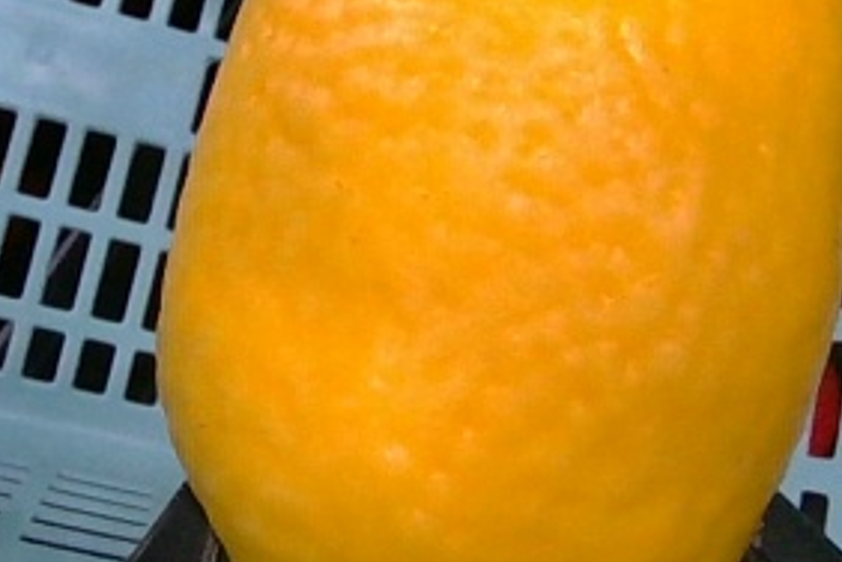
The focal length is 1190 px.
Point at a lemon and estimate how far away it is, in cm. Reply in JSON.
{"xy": [518, 219], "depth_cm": 7.1}
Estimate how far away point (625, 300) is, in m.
0.071
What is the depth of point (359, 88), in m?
0.075
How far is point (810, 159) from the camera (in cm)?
7.7
